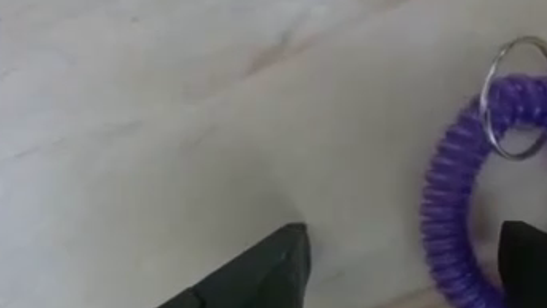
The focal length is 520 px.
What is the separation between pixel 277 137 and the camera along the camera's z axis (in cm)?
10.3

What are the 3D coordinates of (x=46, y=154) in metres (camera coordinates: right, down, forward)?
(-0.042, 0.000, 0.106)

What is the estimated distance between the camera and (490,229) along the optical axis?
10.3 centimetres

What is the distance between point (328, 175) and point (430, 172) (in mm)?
20

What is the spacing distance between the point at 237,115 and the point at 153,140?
17mm

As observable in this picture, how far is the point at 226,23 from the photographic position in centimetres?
10.0

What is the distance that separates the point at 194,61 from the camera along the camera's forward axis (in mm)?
102

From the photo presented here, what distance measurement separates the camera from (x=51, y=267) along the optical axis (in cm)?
11.0

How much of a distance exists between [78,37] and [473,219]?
85 millimetres

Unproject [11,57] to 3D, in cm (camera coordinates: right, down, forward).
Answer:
(-4.7, -1.8, 10.4)

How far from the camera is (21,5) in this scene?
0.102 meters

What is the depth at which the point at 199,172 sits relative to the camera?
10.5cm

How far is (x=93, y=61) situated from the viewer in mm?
103

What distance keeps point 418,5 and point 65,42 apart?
6.7cm

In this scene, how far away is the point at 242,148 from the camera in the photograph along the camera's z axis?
104mm

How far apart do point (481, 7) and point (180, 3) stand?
58mm

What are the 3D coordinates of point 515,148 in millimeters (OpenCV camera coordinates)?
(50, -1, 100)

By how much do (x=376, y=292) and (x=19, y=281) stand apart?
7.1cm
